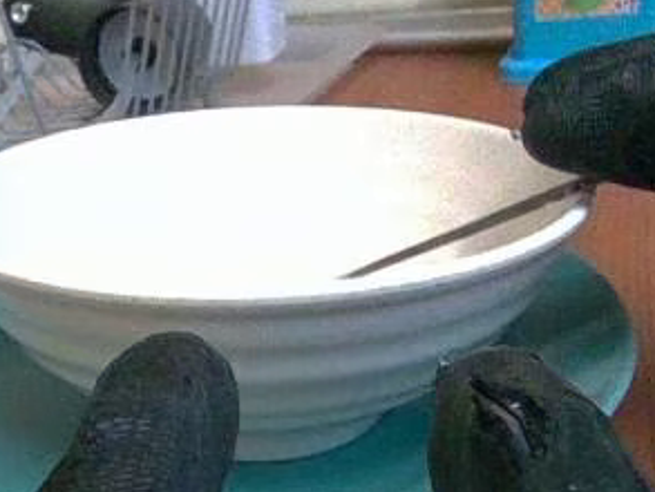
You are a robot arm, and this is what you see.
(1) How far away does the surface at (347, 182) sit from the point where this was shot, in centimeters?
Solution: 29.4 cm
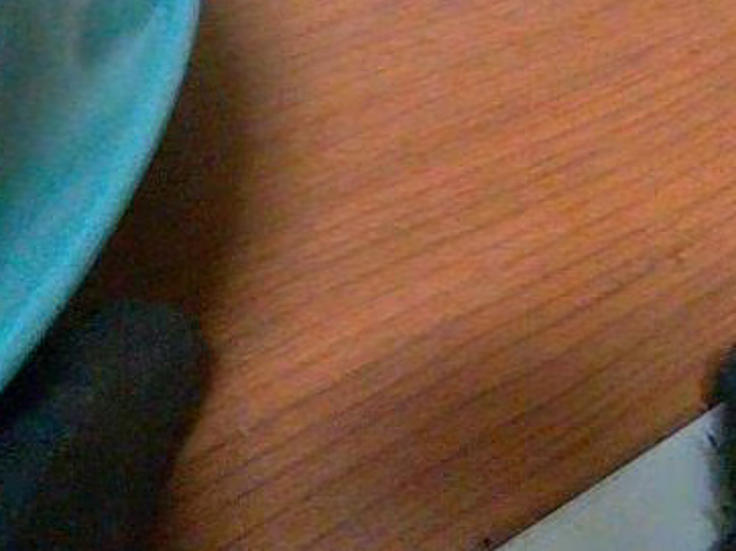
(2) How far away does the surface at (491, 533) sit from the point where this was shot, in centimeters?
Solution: 9.3 cm
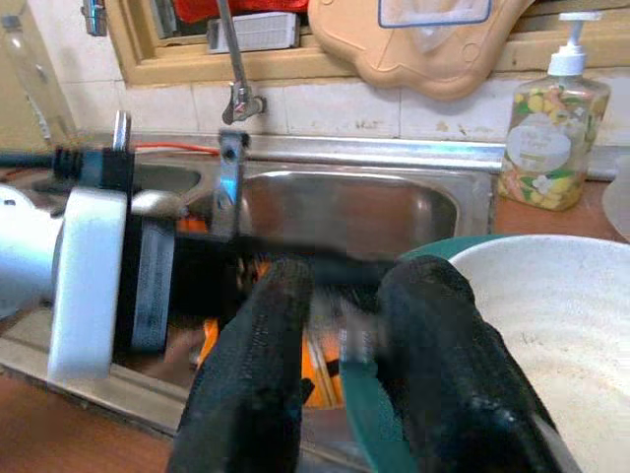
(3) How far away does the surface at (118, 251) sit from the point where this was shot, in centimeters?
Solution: 10.0 cm
